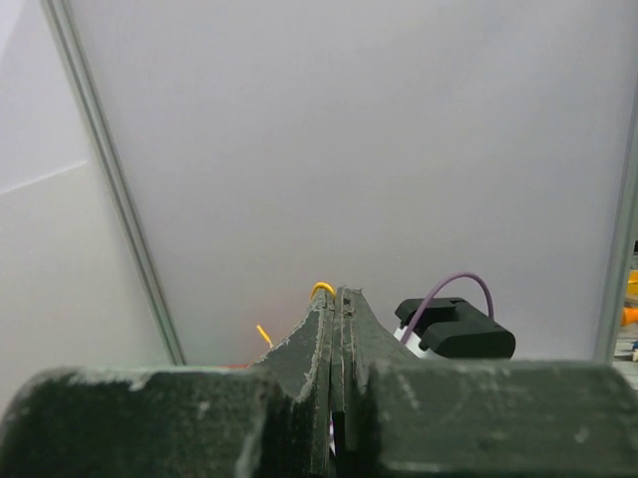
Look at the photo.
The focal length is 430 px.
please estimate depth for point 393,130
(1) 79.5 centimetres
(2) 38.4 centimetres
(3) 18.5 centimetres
(1) 79.5 centimetres
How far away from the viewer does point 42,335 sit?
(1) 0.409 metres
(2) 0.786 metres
(2) 0.786 metres
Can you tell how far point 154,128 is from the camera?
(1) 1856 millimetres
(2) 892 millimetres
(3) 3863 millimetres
(2) 892 millimetres
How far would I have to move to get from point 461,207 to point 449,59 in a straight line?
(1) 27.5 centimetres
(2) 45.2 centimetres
(1) 27.5 centimetres
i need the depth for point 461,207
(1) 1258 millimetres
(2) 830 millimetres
(2) 830 millimetres
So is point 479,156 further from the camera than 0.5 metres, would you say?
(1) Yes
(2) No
(1) Yes
